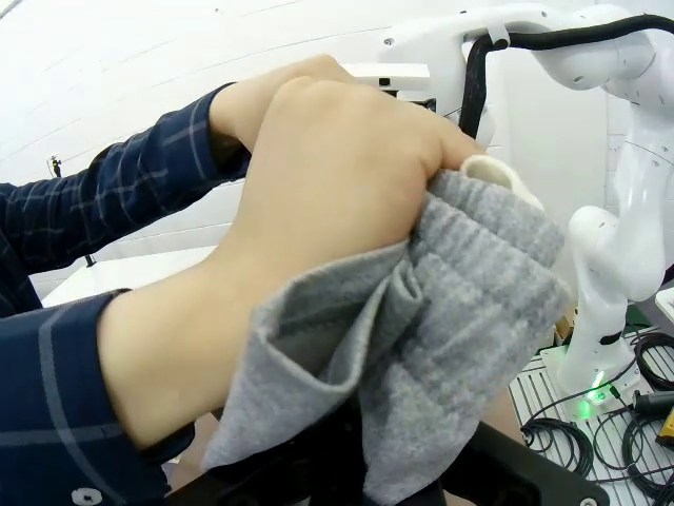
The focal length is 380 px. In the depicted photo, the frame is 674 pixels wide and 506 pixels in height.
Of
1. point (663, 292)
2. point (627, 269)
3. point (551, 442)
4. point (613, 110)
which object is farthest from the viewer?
point (613, 110)

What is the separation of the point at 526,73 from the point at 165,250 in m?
1.919

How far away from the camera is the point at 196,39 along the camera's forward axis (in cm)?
143.0

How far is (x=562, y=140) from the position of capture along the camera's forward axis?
144.3 centimetres

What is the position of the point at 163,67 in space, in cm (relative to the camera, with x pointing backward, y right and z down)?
(-148.6, -79.0, -87.6)

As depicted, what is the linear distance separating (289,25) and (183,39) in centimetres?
49.0

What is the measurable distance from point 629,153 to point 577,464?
1.887ft

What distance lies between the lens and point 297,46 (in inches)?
56.45

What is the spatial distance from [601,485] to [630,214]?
1.615 feet

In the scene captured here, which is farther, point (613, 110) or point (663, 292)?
point (613, 110)

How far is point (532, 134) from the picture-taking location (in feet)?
4.747

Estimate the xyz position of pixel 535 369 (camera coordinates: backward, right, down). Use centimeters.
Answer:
(-79.7, 47.9, 26.6)

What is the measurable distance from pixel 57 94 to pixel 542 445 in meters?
2.463

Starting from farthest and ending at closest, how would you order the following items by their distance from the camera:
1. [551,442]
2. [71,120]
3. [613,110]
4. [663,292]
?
1. [71,120]
2. [613,110]
3. [663,292]
4. [551,442]

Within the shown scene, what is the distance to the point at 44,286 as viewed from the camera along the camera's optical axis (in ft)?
6.847

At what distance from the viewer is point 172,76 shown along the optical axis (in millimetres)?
1501

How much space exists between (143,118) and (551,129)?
1.883 m

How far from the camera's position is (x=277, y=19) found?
1384 mm

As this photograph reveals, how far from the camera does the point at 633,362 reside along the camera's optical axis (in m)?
0.622

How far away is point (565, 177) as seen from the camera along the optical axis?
151.3 cm

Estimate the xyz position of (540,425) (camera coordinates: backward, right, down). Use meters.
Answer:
(-0.644, 0.419, 0.340)

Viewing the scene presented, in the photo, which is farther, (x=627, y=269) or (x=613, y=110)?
(x=613, y=110)

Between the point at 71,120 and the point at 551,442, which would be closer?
the point at 551,442
